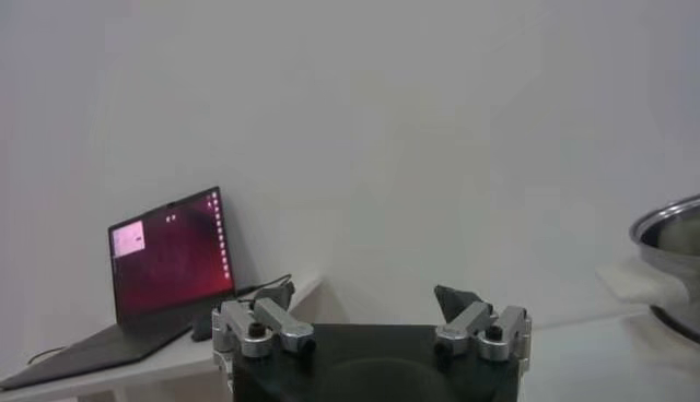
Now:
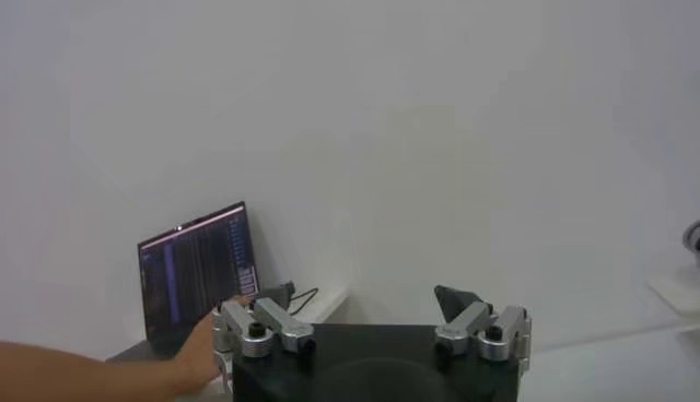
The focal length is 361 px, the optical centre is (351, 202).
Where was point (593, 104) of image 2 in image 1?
[562, 100]
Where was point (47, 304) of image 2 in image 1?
[11, 287]
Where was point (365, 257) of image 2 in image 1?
[339, 244]
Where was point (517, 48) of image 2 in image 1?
[492, 42]
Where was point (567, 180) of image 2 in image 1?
[534, 174]
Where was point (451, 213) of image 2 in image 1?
[423, 203]
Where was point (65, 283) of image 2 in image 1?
[30, 266]
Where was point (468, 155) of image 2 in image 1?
[442, 146]
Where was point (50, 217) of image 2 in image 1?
[14, 198]
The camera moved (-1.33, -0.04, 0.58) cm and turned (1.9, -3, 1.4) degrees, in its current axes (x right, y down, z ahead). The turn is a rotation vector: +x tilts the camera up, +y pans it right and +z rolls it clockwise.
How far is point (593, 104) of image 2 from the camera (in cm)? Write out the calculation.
In image 1: (562, 100)
Lens distortion: small
Without the rotation = (562, 100) rotated by (-1.9, 3, -1.4) degrees = (584, 104)
Parallax in x = 584 − 593 = -9 px, too small to triangulate
Depth by eye ≈ 58.8 cm
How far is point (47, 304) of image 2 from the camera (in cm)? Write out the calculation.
In image 1: (11, 287)
Lens distortion: small
Without the rotation = (11, 287) rotated by (-1.9, 3, -1.4) degrees = (45, 303)
Parallax in x = 45 − 47 = -2 px, too small to triangulate
Depth by eye ≈ 116.9 cm
